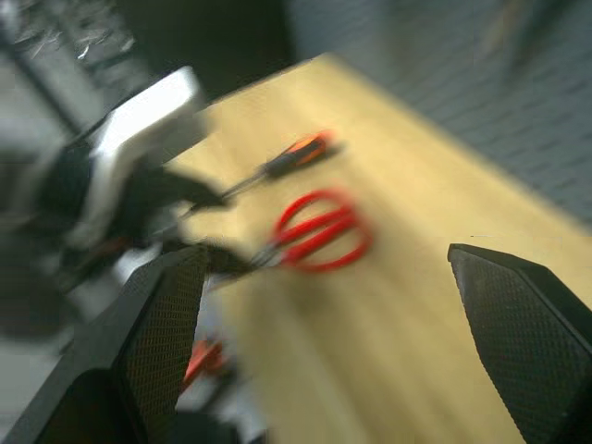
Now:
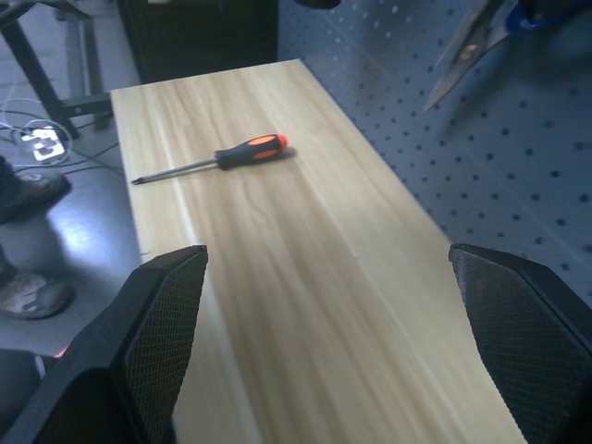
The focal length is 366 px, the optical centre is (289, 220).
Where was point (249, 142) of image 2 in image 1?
[289, 150]
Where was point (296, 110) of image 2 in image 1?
[334, 104]
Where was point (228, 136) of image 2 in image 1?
[269, 148]
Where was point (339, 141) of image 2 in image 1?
[387, 123]
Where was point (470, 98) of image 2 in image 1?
[534, 27]
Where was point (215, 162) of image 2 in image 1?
[261, 176]
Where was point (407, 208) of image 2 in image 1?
[482, 176]
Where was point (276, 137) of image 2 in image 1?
[316, 137]
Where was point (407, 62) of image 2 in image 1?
[445, 14]
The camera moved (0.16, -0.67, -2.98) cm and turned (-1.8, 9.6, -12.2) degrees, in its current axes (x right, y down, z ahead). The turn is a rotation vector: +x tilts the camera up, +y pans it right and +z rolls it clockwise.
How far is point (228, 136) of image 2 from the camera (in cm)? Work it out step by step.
Match in image 1: (269, 148)
Lens distortion: small
Without the rotation = (269, 148) rotated by (1.8, -9.6, 12.2) degrees = (224, 125)
Disparity in y = 125 - 136 = -11 px
Pixels from centre = 125 - 220 = -95 px
Depth = (focal length * move down - pixels from centre * move ahead) / disparity = (366 * (-0.67) - (-95) * (-2.98)) / (-11) = (-245.22 - 283.1) / (-11) = -528.32 / (-11) = 48.0 cm
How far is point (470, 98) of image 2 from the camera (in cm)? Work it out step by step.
Match in image 1: (534, 27)
Lens distortion: small
Without the rotation = (534, 27) rotated by (1.8, -9.6, 12.2) degrees = (489, 78)
Disparity in y = 78 - 98 = -20 px
Pixels from centre = 78 - 220 = -142 px
Depth = (focal length * move down - pixels from centre * move ahead) / disparity = (366 * (-0.67) - (-142) * (-2.98)) / (-20) = (-245.22 - 423.16) / (-20) = -668.38 / (-20) = 33.4 cm
